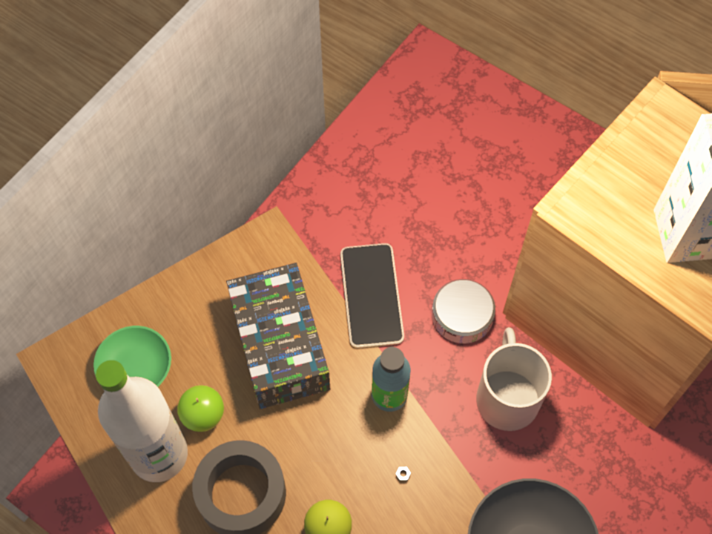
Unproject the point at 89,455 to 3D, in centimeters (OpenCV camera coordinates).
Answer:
(-34.8, 24.6, 139.5)

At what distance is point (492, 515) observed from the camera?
4.405 feet

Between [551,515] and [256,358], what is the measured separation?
0.424 meters

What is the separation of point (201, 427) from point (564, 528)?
47.7 centimetres

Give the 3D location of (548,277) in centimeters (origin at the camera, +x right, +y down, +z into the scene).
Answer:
(23.4, 1.2, 130.2)

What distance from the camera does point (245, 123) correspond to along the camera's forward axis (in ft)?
6.161

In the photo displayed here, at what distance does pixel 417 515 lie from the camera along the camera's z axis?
1359mm

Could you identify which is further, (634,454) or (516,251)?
(516,251)

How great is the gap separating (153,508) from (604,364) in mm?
604

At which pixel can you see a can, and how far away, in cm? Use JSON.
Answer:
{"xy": [463, 311], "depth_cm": 144.7}

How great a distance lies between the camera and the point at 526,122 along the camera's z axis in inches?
63.82

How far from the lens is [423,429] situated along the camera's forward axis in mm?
1409

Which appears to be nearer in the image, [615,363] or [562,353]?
[615,363]

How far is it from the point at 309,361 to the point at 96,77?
133.5 cm

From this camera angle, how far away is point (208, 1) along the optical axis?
1.550 metres

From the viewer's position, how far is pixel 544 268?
1.294 m

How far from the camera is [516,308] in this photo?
1.431 metres

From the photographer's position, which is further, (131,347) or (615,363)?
(131,347)

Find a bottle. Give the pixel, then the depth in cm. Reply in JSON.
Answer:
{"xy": [140, 423], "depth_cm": 120.0}
